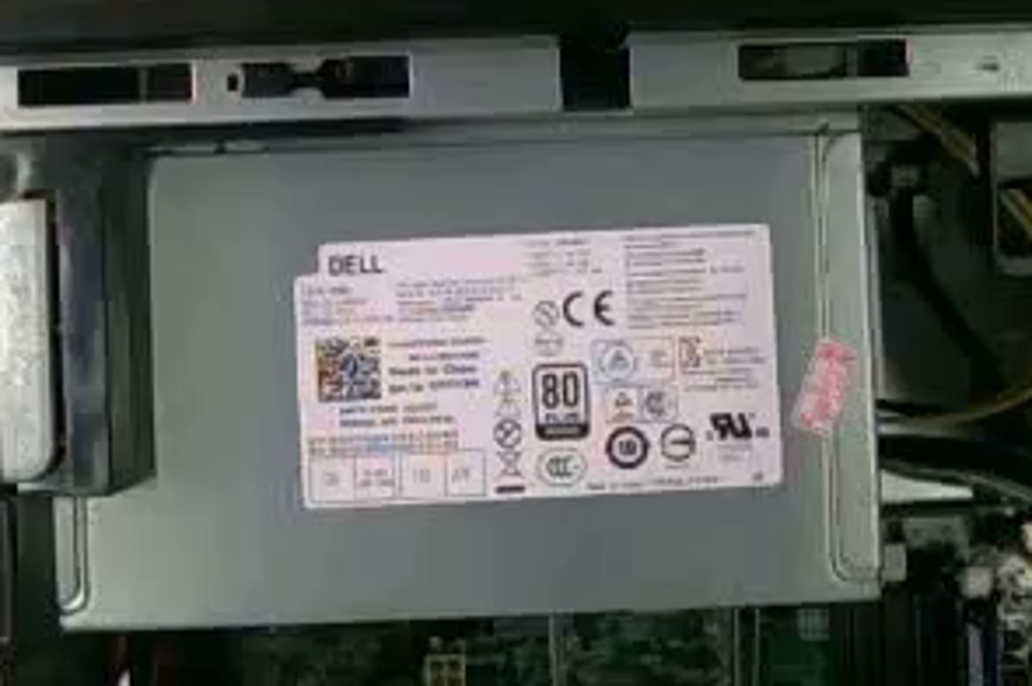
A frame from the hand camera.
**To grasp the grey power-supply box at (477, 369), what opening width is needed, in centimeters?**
My estimate is 7.8 centimeters.

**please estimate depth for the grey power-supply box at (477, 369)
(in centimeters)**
The grey power-supply box at (477, 369) sits about 22.4 centimeters away.

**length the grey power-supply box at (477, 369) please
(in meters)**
around 0.116 meters

